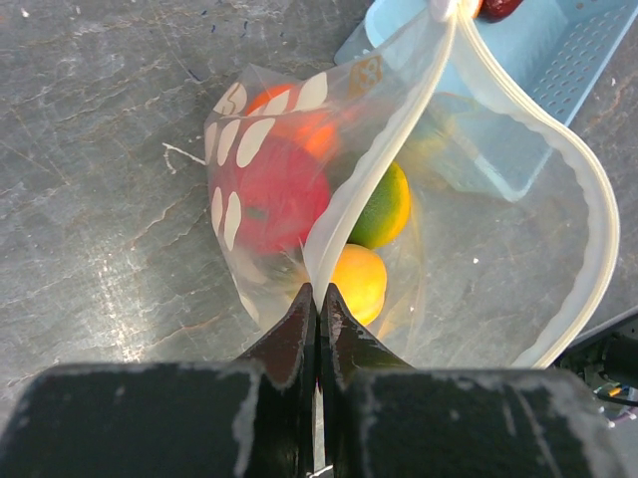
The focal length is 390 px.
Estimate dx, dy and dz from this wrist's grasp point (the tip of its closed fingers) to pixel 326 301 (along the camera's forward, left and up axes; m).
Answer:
(-0.027, -0.003, -0.001)

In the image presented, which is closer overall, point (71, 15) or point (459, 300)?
point (71, 15)

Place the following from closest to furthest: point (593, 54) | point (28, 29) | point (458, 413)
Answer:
point (458, 413) < point (28, 29) < point (593, 54)

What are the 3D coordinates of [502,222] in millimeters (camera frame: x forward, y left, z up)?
(448, -206, 18)

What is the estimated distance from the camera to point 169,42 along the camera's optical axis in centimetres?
30.6

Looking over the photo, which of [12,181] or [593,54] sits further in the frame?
[593,54]

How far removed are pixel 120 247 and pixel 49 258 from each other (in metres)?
0.048

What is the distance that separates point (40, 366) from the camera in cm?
28.7

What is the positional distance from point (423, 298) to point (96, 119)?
0.343m

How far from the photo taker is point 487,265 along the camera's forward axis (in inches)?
17.76

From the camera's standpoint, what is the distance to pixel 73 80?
28.3 centimetres

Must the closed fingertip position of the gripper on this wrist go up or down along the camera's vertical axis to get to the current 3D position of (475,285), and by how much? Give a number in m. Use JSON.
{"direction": "down", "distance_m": 0.035}

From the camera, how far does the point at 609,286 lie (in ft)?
1.774

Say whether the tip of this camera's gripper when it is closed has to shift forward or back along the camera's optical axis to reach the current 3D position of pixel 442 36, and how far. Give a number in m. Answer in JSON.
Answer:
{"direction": "back", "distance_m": 0.023}

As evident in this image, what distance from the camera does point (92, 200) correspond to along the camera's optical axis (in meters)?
0.293

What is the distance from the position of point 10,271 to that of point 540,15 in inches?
22.96

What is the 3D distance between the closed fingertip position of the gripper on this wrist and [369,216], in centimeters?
13.7

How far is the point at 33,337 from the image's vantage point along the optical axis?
0.932ft

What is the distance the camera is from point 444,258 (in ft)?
1.403

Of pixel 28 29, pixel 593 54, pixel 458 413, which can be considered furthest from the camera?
pixel 593 54

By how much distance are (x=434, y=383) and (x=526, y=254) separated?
49.5 centimetres

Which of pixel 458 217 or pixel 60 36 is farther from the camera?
pixel 458 217

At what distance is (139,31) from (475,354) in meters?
0.462

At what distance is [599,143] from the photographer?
20.11 inches

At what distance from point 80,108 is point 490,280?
0.438 metres

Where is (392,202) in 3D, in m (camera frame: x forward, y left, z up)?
(0.279, -0.048, 0.025)

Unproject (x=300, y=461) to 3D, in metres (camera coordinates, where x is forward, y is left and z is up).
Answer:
(0.069, 0.004, -0.040)
